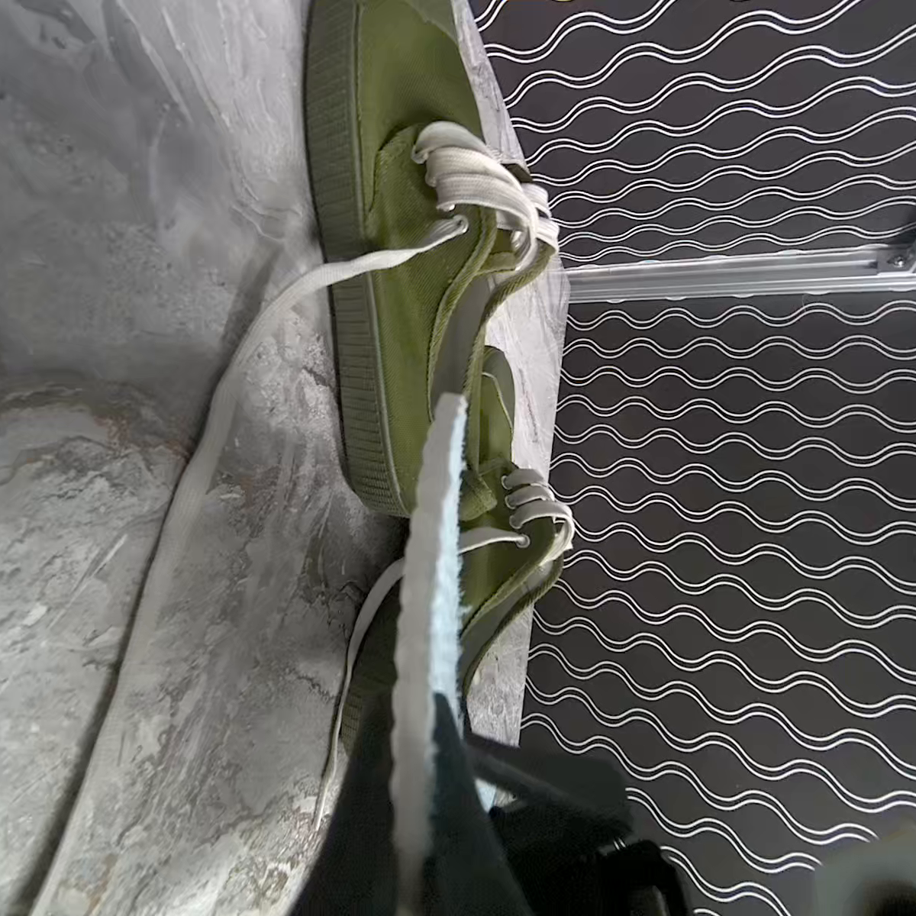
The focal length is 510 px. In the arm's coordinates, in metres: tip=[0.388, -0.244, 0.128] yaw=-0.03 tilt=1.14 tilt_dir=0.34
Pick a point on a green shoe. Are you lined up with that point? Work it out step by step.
Green shoe: pixel (401, 163)
Going straight down, the gripper lands at: (52, 602)
Error right in the image ≈ 0.126 m
Error up in the image ≈ 0.140 m
Image right, in the arm's axes = (cos(yaw), sin(yaw)) = (cos(-0.03), sin(-0.03)) = (1.000, -0.030)
Image up, in the arm's axes = (-sin(yaw), cos(yaw)) = (0.030, 1.000)
Move = error right × image right + error up × image up = 0.126 × (1.000, -0.030) + 0.140 × (0.030, 1.000) = (0.130, 0.136) m
Goal = tip + move = (0.388, -0.244) + (0.130, 0.136) = (0.518, -0.108) m
Distance to move = √(0.130² + 0.136²) = 0.188 m
Lined up (within 0.02 m)? 0.188 ≥ 0.02, so no
